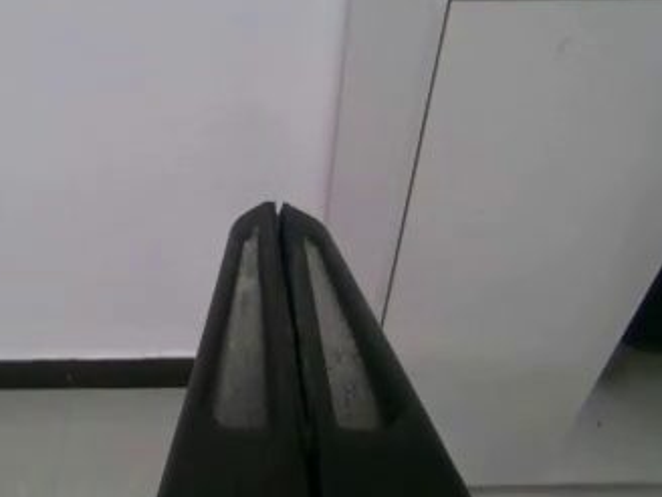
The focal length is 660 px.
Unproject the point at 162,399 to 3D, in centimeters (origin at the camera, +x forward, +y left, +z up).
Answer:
(89.3, 23.6, -20.9)

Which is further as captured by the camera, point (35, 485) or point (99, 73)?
point (35, 485)

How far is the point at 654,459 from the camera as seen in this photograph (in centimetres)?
80.8

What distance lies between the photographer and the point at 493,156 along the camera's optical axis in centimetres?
45.8

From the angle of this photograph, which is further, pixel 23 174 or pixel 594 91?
pixel 23 174

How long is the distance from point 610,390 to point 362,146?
49.9 centimetres

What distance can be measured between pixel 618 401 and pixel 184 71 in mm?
641

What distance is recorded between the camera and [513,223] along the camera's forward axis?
19.76 inches

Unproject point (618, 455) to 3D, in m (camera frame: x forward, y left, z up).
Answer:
(0.807, -0.321, -0.236)

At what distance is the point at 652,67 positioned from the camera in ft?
1.436

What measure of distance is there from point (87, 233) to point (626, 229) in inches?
21.00

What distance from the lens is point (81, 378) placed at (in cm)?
86.8

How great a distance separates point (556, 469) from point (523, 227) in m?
0.402

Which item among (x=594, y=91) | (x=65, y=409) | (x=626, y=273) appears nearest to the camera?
(x=594, y=91)

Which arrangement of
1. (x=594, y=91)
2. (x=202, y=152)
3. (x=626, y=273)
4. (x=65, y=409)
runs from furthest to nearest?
1. (x=65, y=409)
2. (x=202, y=152)
3. (x=626, y=273)
4. (x=594, y=91)

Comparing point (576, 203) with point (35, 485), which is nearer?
point (576, 203)

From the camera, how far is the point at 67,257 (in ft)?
2.439

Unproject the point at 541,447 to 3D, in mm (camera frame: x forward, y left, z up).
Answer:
(727, -215, -208)

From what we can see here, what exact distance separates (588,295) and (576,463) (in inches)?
12.24

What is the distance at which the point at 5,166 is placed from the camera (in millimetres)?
654

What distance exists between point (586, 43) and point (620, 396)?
56.9cm

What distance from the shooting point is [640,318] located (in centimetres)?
68.5

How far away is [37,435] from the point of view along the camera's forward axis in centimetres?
82.3
